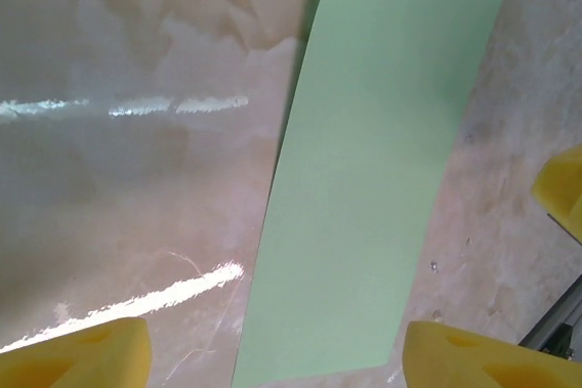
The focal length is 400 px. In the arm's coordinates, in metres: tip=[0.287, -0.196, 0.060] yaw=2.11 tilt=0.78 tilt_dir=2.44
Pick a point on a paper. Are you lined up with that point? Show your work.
Paper: at (373, 168)
Going straight down, the gripper lands at: (174, 275)
Gap right in the picture ≈ 0.100 m
Gap up in the picture ≈ 0.024 m
Picture right, in the arm's axes = (cos(yaw), sin(yaw)) = (cos(2.11), sin(2.11)) = (-0.513, 0.858)
Picture up, in the arm's axes = (-sin(yaw), cos(yaw)) = (-0.858, -0.513)
Move = gap right × picture right + gap up × picture up = 0.100 × (-0.513, 0.858) + 0.024 × (-0.858, -0.513) = (-0.072, 0.073) m
Goal = tip + move = (0.287, -0.196) + (-0.072, 0.073) = (0.215, -0.123) m
Distance to move = √((-0.072)² + 0.073²) = 0.103 m
Lined up (within 0.02 m)? 0.103 ≥ 0.02, so no
